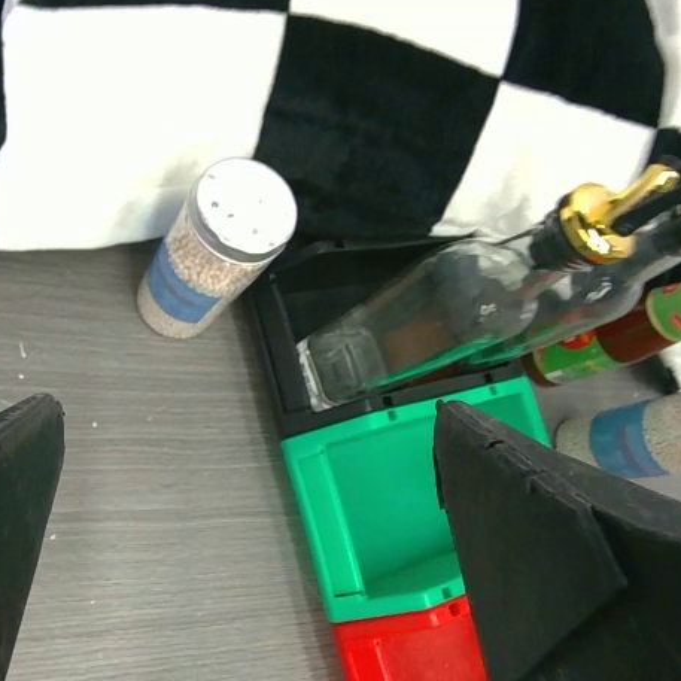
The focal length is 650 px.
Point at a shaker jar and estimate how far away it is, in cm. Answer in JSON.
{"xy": [677, 434], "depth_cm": 45.7}
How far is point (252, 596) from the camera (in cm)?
42.4
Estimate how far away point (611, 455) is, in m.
0.507
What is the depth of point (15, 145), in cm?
35.5
